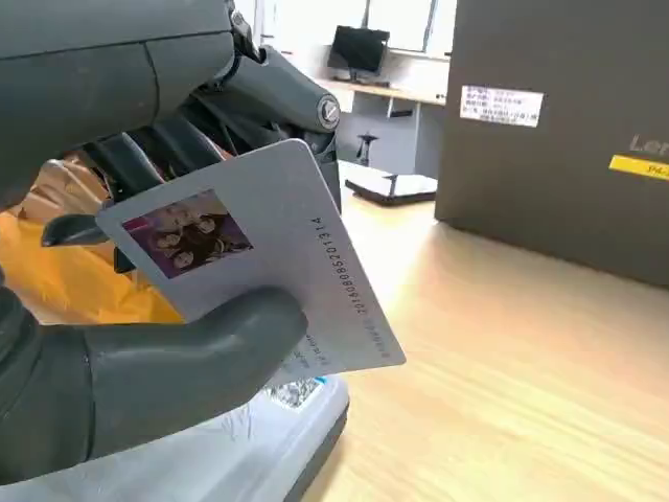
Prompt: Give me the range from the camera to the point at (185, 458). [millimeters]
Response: 149

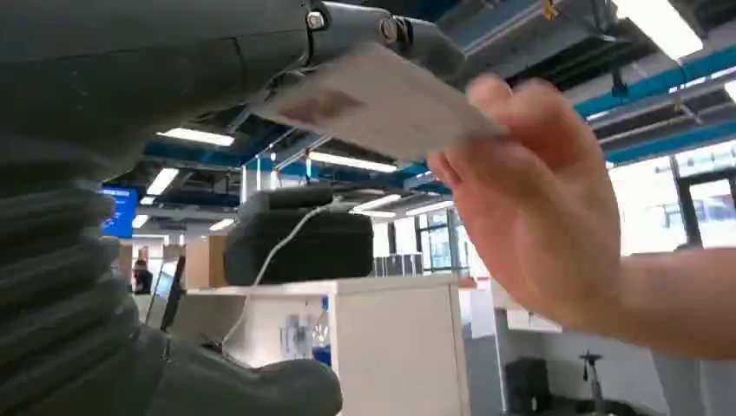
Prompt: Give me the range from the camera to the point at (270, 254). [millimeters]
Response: 573

